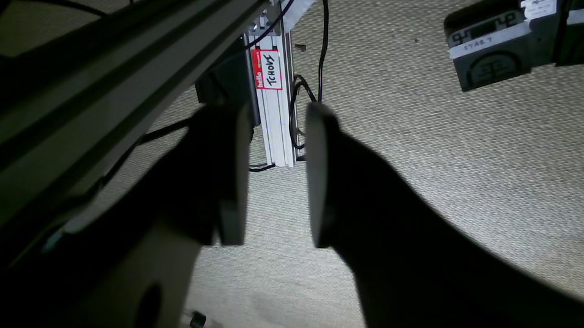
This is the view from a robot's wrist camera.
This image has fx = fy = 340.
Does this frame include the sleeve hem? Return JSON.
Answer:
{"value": false}
Point to an aluminium frame post, then give the depth in inches. Return JSON.
Answer:
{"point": [273, 108], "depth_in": 24.9}
